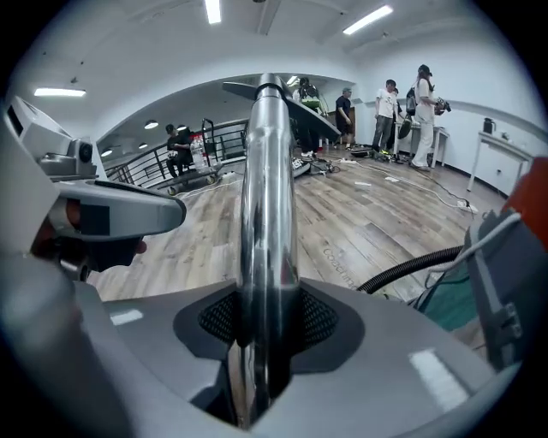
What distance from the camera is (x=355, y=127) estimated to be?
11.768ft

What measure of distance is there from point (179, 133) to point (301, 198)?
3377 millimetres

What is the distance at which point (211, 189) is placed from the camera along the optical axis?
144.9cm

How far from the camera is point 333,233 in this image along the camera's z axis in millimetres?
566

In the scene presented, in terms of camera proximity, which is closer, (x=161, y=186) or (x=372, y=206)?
(x=372, y=206)

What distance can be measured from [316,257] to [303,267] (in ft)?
0.217

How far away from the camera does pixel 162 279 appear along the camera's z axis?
45.6 centimetres

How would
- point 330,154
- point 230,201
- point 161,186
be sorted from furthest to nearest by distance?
point 330,154
point 161,186
point 230,201

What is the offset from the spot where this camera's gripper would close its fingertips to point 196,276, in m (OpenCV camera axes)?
(-0.301, 0.212, 0.358)

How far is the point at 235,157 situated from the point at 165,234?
3.298 meters

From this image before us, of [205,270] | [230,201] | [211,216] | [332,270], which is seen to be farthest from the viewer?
[230,201]

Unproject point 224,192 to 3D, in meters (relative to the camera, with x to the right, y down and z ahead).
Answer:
(-0.460, -0.202, 1.251)

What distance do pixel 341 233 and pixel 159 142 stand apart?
5856mm

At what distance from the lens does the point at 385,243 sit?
0.445 meters

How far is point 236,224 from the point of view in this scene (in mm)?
743

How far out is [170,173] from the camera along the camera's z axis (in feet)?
7.369

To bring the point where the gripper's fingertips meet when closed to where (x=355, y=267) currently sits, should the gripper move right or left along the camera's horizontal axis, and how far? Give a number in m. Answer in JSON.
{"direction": "right", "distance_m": 0.311}

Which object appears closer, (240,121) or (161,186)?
(161,186)

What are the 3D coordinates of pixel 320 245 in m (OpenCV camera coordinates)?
(0.210, 0.135, 0.519)

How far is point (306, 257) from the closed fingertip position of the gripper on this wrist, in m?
0.421

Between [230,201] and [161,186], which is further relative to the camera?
[161,186]

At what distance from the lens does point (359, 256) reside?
431 millimetres

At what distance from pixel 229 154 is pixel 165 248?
3.725m

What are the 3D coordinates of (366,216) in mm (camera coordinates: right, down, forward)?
(525, 21, 621)

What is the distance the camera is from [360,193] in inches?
33.40

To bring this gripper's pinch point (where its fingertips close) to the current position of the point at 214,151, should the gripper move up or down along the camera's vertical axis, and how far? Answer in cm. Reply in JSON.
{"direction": "up", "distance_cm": 99.7}

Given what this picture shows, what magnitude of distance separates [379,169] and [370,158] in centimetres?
85.5
